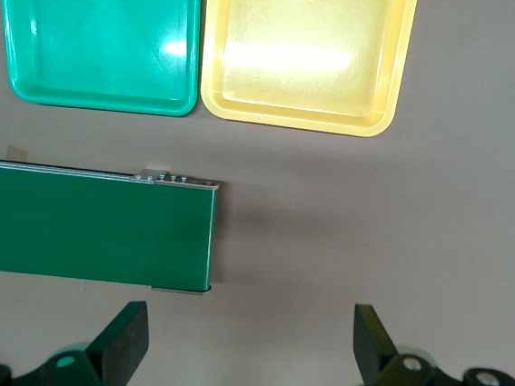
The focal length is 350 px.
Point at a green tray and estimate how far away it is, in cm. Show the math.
Location: (102, 34)
Endpoints: (4, 40), (198, 40)
Span in pixels = 198 − 4 = 194 px
Real span ≈ 25.2 cm
Depth = focal length × real span ÷ span in pixels = 350 × 25.2 ÷ 194 = 45.5 cm
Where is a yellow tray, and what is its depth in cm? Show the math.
Location: (308, 47)
Endpoints: (206, 34), (406, 52)
Span in pixels = √((406 − 206)² + (52 − 34)²) = 201 px
Real span ≈ 26.4 cm
Depth = focal length × real span ÷ span in pixels = 350 × 26.4 ÷ 201 = 46.0 cm
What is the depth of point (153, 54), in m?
0.484
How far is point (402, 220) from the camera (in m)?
0.545
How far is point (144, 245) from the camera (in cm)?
48.0
